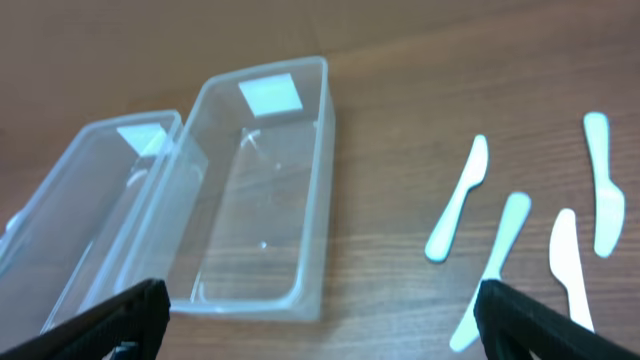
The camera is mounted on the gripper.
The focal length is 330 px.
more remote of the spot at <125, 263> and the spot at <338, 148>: spot at <338, 148>
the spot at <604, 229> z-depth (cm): 29.9
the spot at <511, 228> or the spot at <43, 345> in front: spot at <43, 345>
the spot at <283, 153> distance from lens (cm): 47.9
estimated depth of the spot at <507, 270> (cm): 30.5
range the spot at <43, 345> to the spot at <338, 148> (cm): 41.0
